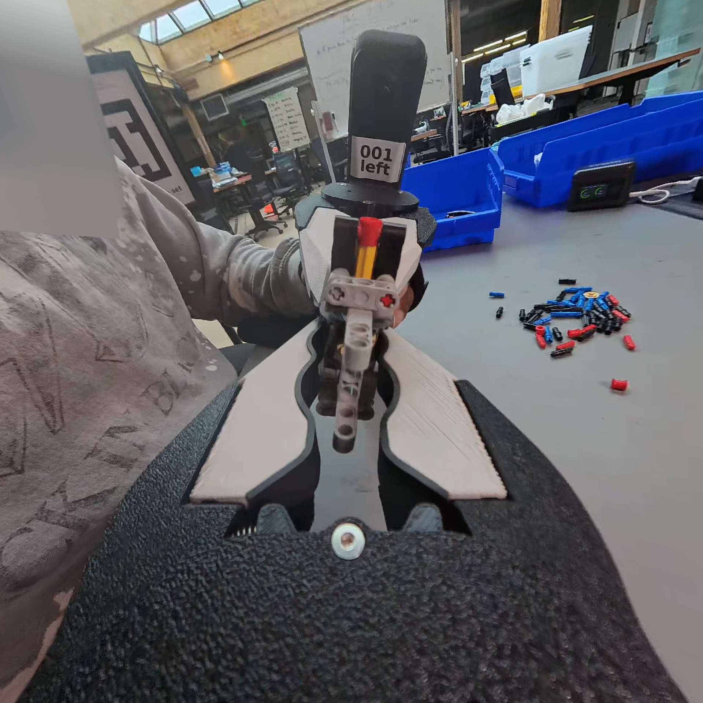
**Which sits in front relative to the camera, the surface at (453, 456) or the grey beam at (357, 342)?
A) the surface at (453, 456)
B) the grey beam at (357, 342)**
A

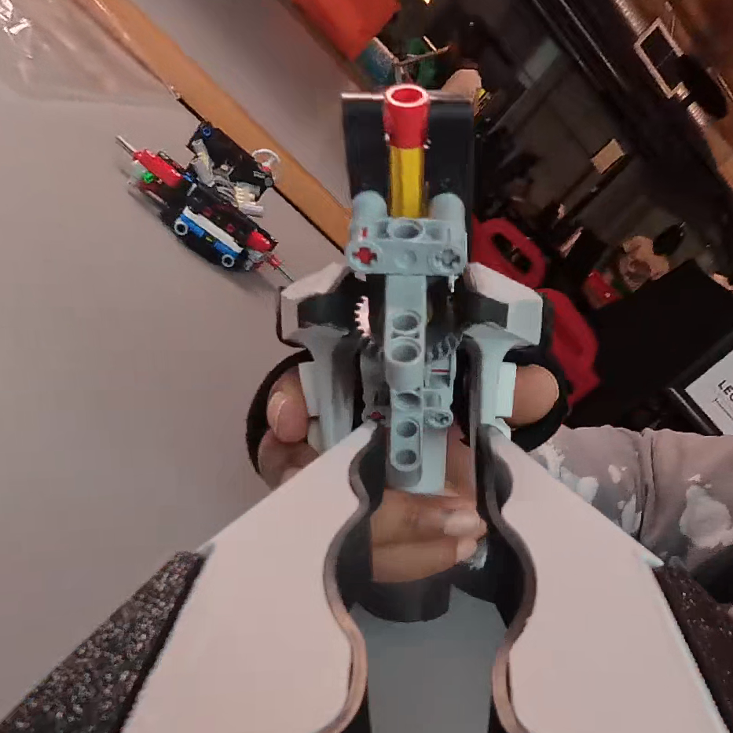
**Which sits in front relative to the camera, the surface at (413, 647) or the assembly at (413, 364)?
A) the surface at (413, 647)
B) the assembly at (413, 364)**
B

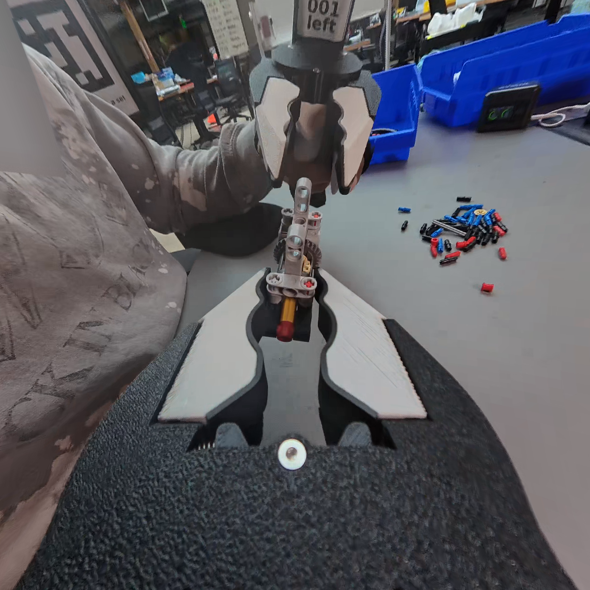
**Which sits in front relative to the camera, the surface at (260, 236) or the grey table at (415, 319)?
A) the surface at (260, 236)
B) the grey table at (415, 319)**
B

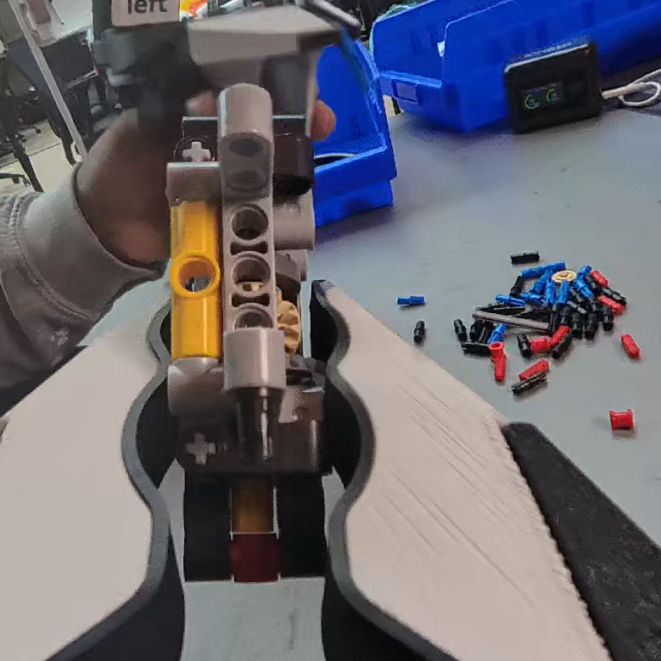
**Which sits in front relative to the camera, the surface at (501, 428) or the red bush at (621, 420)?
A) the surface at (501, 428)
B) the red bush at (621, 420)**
A

